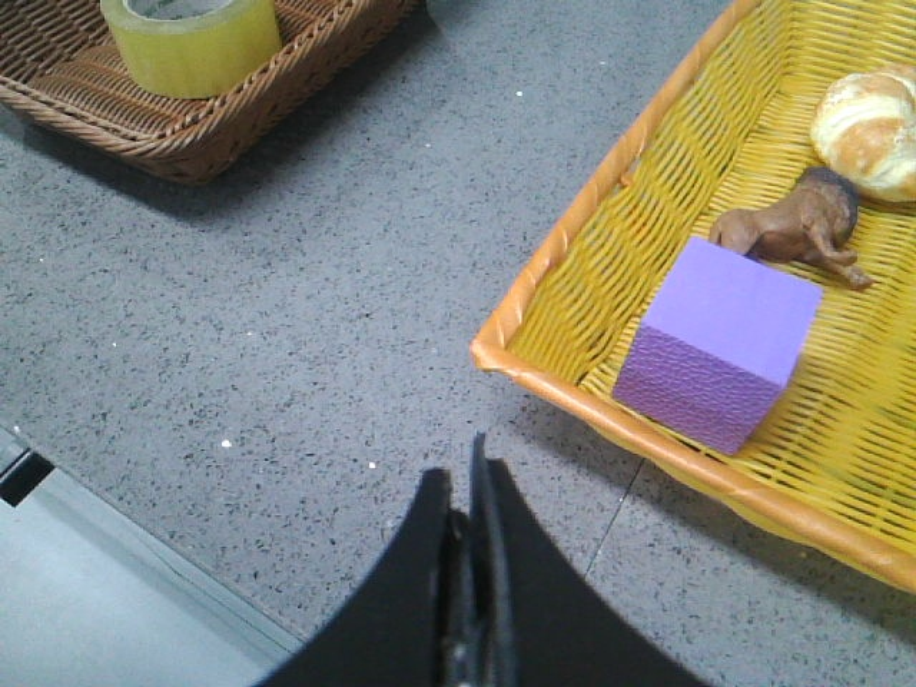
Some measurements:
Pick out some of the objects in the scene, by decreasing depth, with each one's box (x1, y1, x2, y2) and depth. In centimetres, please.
brown wicker basket: [0, 0, 419, 183], 52.2 cm
yellow tape roll: [100, 0, 281, 99], 46.0 cm
bread roll: [810, 66, 916, 202], 39.7 cm
brown lion figurine: [710, 167, 873, 291], 37.3 cm
yellow basket: [471, 0, 916, 591], 31.8 cm
purple box: [613, 238, 822, 454], 28.6 cm

